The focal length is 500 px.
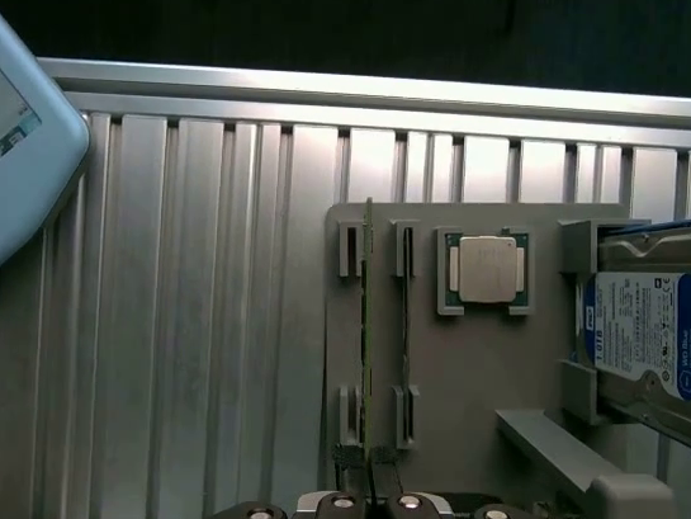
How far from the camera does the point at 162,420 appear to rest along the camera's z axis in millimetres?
339

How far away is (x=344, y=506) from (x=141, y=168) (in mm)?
302

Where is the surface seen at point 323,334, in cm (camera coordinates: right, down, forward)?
(-1.5, 5.2, 34.3)

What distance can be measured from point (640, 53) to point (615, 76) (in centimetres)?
9.0

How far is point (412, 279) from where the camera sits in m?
0.338

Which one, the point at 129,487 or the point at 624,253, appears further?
the point at 129,487

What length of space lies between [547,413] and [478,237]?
0.427 feet

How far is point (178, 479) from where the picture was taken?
338 mm

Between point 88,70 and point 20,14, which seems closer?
point 88,70

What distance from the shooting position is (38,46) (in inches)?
46.86

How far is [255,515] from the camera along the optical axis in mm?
98

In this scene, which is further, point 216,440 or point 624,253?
point 216,440

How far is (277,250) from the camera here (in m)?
0.346

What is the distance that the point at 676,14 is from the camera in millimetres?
1272

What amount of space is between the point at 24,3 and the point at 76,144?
121.4 cm

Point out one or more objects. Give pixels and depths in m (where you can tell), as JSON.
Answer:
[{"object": "grey holder plate", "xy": [483, 382], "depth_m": 0.338}, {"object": "ram", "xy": [368, 344]}, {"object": "square processor chip", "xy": [486, 270], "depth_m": 0.326}, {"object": "thin strip", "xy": [406, 344], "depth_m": 0.328}, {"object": "silver hard drive", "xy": [653, 331], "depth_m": 0.252}]

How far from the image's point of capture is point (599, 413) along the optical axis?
303 millimetres

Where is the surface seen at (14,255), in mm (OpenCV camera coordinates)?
(-230, -3, 342)
